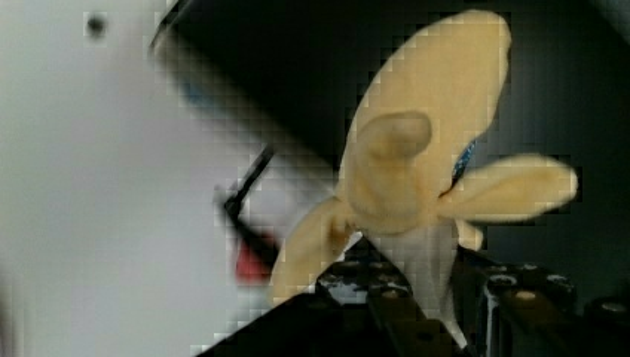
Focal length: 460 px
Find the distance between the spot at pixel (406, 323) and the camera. Approximately 9.1 centimeters.
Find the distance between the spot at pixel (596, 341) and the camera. Approximately 8.5 centimeters.
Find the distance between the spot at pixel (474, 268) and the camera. Approximately 14.2 centimeters.
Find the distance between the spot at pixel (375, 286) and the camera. Approximately 11.7 centimeters.
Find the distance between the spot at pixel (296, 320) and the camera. Approximately 10.1 centimeters.
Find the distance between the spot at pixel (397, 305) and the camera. Approximately 10.7 centimeters.
